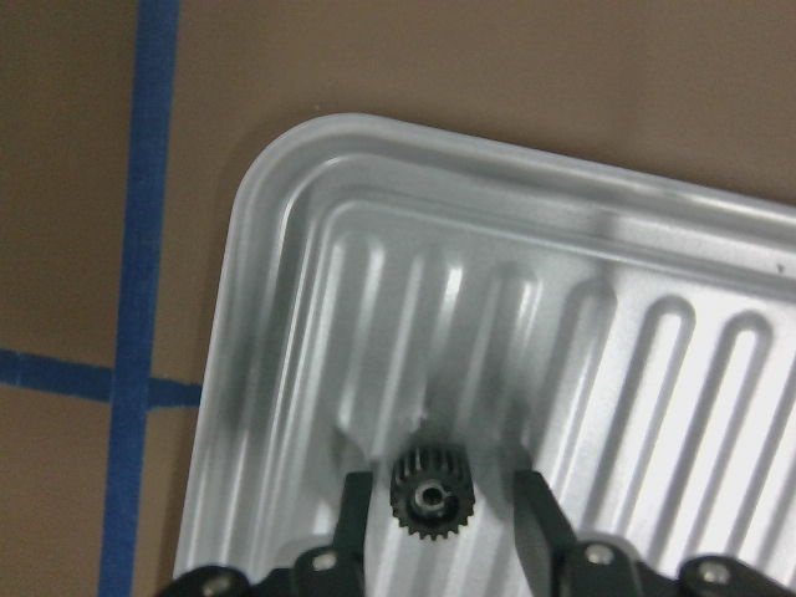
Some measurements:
Q1. Give your best guess for how wide the gear is. Tell me briefly.
A1. The real width of the gear is roughly 20 mm.

Q2. Kindly provide the distance between the ribbed metal tray @ (585, 317) and the gear @ (432, 498). Answer in a sentence.
A2. The direct distance between the ribbed metal tray @ (585, 317) and the gear @ (432, 498) works out to 60 mm.

